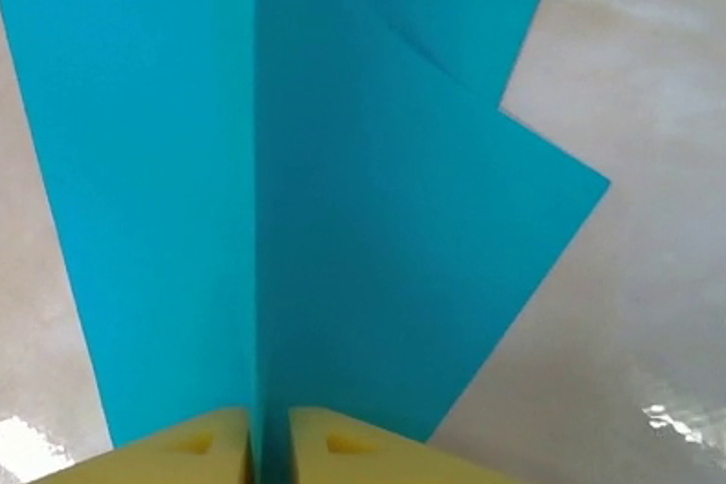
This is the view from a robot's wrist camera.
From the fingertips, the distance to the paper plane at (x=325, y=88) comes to 0.049 meters.
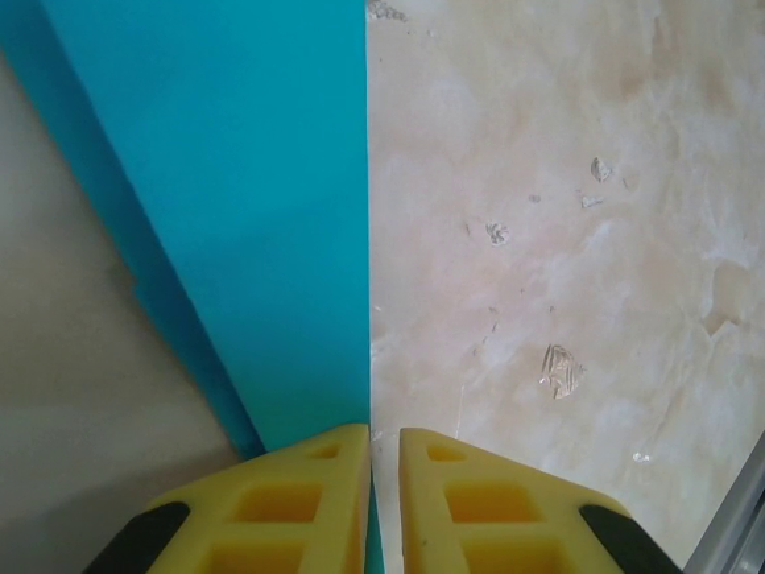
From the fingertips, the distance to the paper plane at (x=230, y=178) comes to 0.054 meters.
